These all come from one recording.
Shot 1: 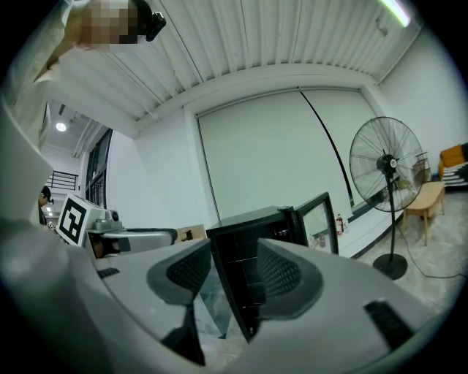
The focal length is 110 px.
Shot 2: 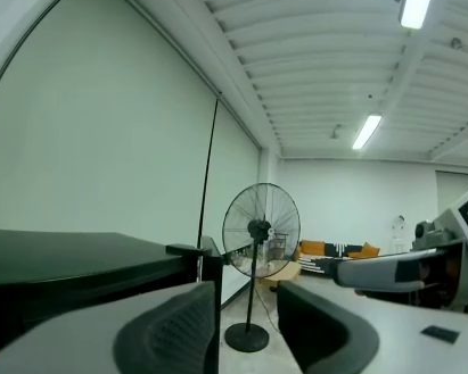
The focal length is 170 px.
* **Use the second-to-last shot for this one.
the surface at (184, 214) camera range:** 1.16 meters
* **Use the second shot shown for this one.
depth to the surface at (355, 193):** 3.28 meters
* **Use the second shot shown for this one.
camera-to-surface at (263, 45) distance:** 1.52 meters
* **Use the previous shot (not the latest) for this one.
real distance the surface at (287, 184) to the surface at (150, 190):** 1.75 meters
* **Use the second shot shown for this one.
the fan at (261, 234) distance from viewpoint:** 1.32 meters
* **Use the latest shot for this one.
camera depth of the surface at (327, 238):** 3.35 meters
